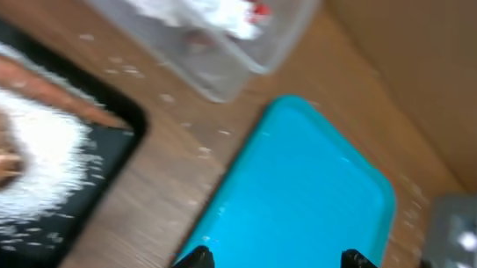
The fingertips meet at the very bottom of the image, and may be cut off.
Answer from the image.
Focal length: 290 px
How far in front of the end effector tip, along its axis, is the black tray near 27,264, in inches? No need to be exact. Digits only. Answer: 4
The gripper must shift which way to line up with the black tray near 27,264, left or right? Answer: left
